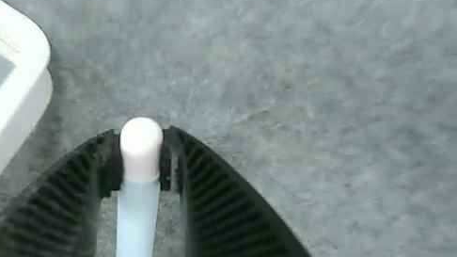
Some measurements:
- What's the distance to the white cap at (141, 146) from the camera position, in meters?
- roughly 0.124 m
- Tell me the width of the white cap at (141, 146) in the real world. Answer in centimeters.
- roughly 1.2 cm
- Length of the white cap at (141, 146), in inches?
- roughly 0.7 in
